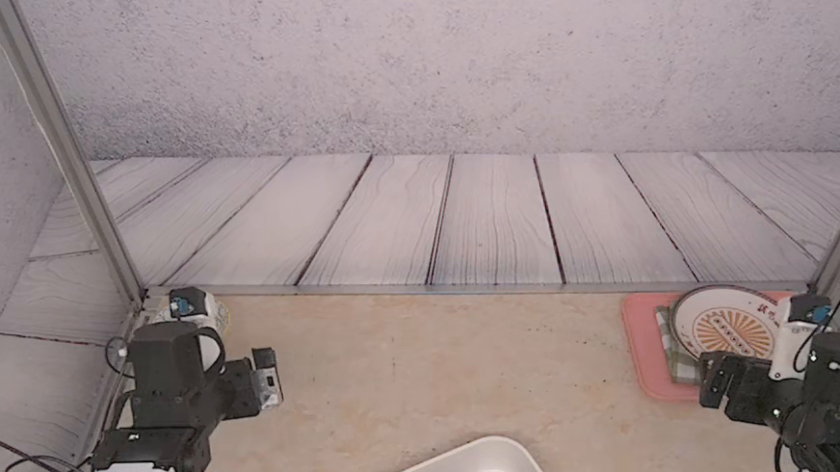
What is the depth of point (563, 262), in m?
1.238
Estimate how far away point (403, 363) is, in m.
1.141
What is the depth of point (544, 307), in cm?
122.0
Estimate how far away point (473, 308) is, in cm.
122.5
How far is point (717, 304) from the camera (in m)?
1.192
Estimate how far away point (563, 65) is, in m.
0.980
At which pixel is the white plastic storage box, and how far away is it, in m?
(496, 461), 0.968 m
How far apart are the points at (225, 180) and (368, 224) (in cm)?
23.0
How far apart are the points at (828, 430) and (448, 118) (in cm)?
65.5
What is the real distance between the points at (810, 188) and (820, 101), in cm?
15.9
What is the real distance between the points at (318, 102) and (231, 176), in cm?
19.2
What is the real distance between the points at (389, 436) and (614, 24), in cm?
63.5
